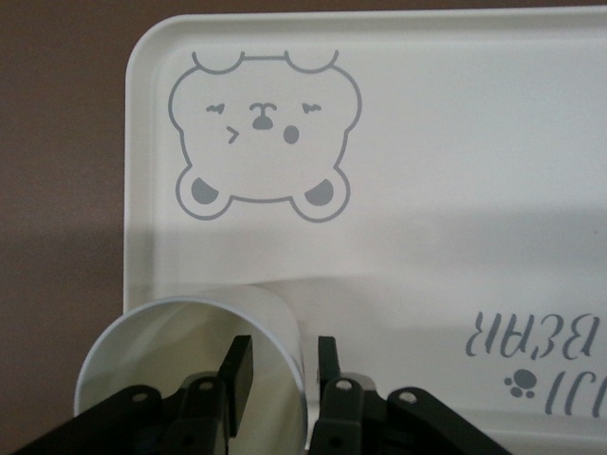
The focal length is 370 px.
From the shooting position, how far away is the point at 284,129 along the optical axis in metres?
0.195

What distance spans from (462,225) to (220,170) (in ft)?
0.428

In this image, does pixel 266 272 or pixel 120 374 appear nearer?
pixel 120 374

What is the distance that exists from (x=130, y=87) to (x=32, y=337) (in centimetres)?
15.4

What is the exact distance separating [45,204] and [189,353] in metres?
0.124

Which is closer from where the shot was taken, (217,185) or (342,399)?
(342,399)

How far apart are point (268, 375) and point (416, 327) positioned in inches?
3.22

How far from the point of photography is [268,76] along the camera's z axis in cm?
19.5

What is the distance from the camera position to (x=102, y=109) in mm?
206

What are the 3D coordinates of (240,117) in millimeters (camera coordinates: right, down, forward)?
(-35, -61, 197)

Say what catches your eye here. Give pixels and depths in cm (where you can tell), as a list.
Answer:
- cream tray [428,142]: 18.9 cm
- white cup [189,371]

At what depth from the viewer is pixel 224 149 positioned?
7.78 inches

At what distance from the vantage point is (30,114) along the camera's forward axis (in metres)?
0.209

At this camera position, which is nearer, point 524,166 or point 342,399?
point 342,399

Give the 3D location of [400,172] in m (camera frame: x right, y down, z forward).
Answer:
(0.049, -0.030, 0.191)

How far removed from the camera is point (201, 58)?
0.197m

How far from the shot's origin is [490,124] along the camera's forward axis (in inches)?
7.35

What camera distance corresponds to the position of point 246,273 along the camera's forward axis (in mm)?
198
